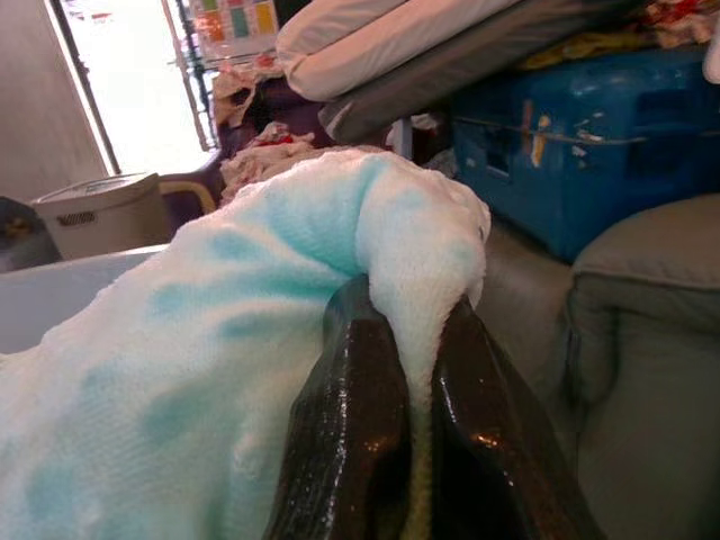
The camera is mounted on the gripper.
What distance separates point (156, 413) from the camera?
About 0.078 m.
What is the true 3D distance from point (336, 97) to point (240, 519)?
My estimate is 0.903 m.
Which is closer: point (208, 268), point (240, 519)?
Point (240, 519) is nearer.
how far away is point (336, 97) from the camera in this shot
Somewhere near 0.895 m.
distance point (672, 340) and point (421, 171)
Somewhere around 0.473 m.
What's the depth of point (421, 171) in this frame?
It's roughly 0.106 m from the lens.
